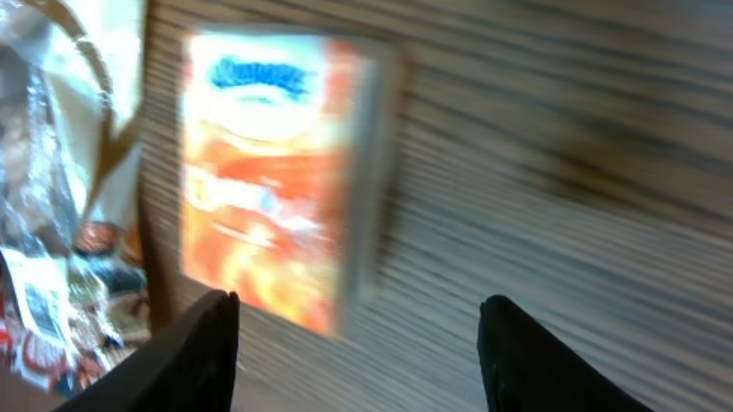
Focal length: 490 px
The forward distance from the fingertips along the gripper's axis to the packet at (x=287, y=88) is 0.034 metres.
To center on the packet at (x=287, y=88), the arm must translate left.
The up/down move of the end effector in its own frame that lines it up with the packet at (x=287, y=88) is 0.035 metres up.
